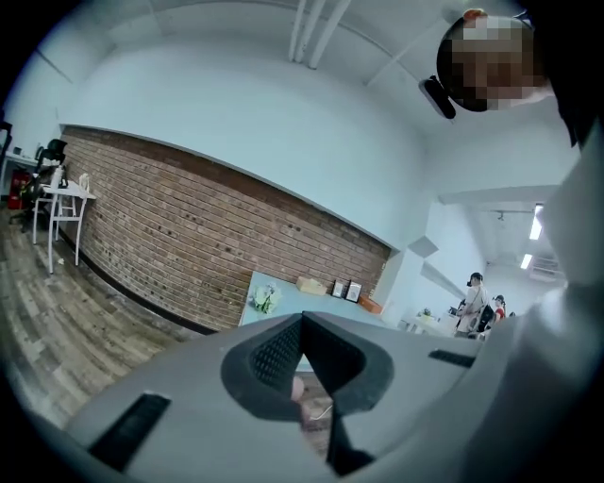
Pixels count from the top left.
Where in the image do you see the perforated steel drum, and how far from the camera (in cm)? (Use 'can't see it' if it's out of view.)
can't see it
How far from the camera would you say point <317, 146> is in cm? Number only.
97.9
